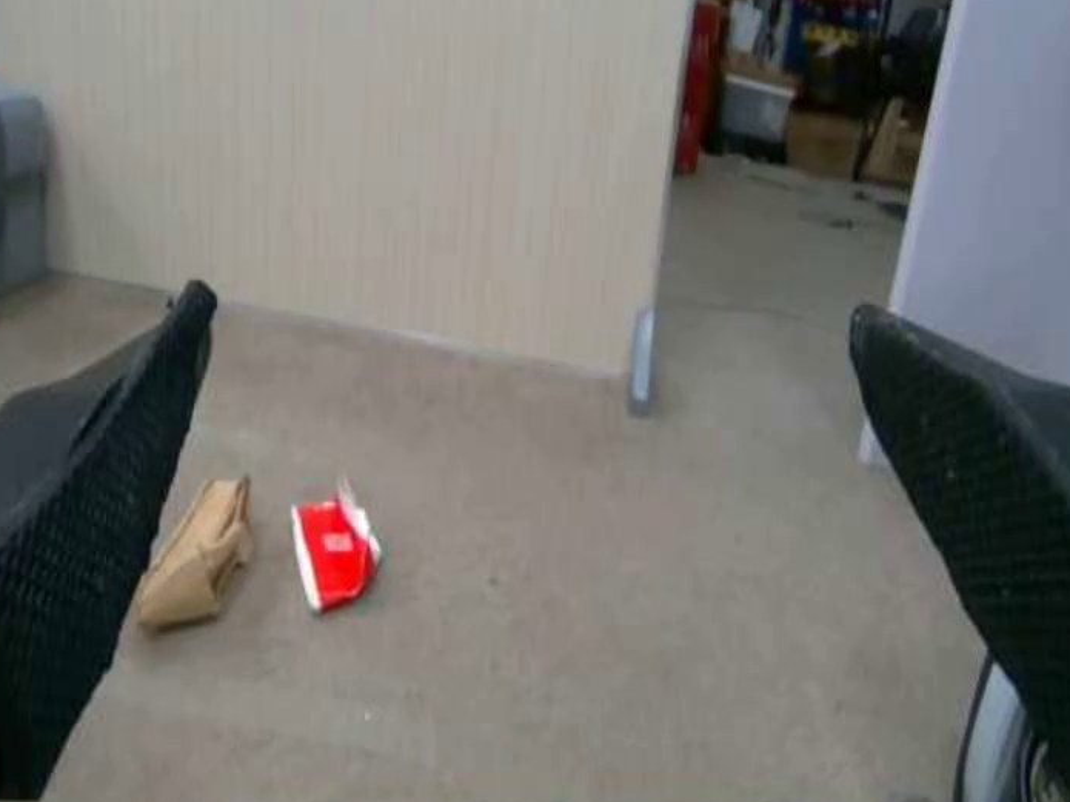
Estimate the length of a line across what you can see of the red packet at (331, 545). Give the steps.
Real size: about 9.1 cm
Opposite edges: (297, 558), (372, 530)
Size in pixels = sqrt((372 - 297)^2 + (558 - 530)^2) = 80 px
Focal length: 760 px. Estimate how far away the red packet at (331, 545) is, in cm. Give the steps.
Depth = focal length * real size / size in pixels = 760 * 9.1 / 80 = 86.5 cm
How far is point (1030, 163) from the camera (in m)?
1.138
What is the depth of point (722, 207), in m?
3.023
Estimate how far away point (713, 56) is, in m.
4.113
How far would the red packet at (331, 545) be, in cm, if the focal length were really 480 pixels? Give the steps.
Depth = focal length * real size / size in pixels = 480 * 9.1 / 80 = 54.6 cm
